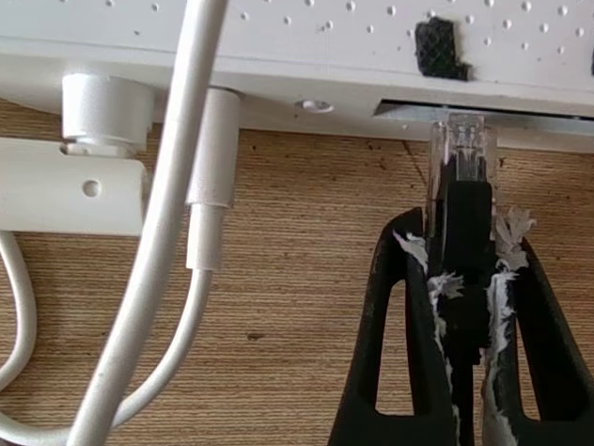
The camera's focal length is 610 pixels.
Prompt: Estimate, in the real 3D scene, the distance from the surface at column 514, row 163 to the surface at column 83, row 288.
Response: 10 cm

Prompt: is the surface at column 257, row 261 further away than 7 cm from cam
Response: Yes

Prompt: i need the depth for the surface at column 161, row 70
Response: 10 cm

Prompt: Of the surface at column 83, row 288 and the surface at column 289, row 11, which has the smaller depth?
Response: The surface at column 289, row 11

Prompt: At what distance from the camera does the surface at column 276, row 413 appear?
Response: 13 cm

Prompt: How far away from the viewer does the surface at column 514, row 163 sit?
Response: 14 cm

